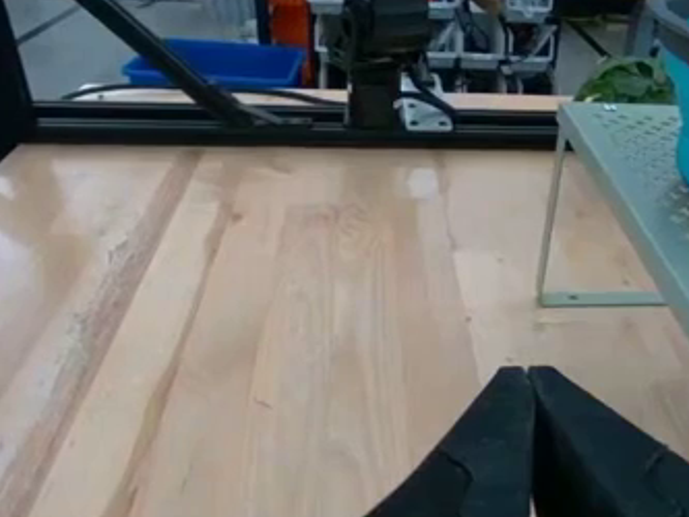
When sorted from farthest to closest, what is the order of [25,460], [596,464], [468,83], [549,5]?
[468,83], [549,5], [25,460], [596,464]

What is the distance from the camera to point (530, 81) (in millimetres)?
2379

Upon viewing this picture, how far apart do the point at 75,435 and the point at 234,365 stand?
0.312 feet

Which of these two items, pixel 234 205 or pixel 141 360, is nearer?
pixel 141 360

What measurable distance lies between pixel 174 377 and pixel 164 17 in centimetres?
418.8

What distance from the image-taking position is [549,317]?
0.467 meters

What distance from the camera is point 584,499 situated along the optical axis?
6.7cm

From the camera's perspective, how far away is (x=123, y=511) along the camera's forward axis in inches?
13.67

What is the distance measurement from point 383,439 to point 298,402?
5.9 centimetres

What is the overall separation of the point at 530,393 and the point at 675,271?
18.1 centimetres

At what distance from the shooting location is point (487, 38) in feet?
7.700

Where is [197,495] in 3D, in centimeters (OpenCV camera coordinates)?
(-7.3, 12.1, 35.3)

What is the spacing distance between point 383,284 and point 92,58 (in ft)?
10.783

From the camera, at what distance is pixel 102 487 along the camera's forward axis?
1.184ft

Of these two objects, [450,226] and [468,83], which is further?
[468,83]

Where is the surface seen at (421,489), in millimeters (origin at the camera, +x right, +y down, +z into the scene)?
(8, 23, 65)

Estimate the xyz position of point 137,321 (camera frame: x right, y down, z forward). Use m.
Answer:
(-0.137, 0.043, 0.480)

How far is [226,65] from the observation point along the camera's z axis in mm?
2583

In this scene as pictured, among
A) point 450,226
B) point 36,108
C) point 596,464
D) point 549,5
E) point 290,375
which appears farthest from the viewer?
point 549,5

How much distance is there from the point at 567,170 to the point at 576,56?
3417mm

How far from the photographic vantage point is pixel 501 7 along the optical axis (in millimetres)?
2240

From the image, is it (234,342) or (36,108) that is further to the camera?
(36,108)

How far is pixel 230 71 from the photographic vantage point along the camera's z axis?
2595 millimetres
